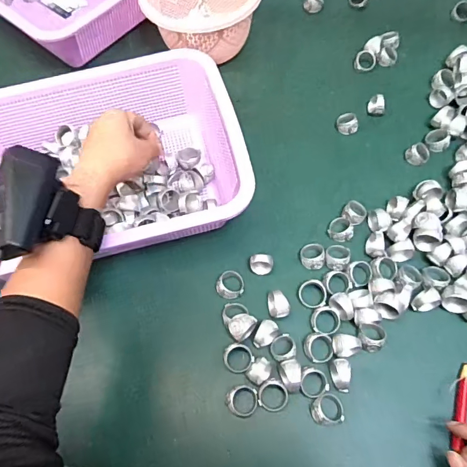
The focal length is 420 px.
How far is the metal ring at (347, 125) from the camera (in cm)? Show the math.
Opposite edges: (335, 124), (358, 124)
Actual size: about 2.8 cm
Size in pixels = 358 - 335 = 23 px
Depth = focal length * actual size / size in pixels = 420 * 2.8 / 23 = 51.1 cm
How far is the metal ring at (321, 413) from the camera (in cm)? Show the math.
Opposite edges: (310, 409), (343, 409)
Actual size: about 2.9 cm
Size in pixels = 343 - 310 = 33 px
Depth = focal length * actual size / size in pixels = 420 * 2.9 / 33 = 36.9 cm
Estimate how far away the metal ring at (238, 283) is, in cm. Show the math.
Opposite edges: (229, 270), (229, 299)
Actual size: about 2.9 cm
Size in pixels = 299 - 270 = 29 px
Depth = focal length * actual size / size in pixels = 420 * 2.9 / 29 = 42.0 cm
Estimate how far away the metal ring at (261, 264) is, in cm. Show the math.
Opposite edges: (249, 264), (273, 264)
Actual size: about 2.5 cm
Size in pixels = 273 - 249 = 24 px
Depth = focal length * actual size / size in pixels = 420 * 2.5 / 24 = 43.8 cm
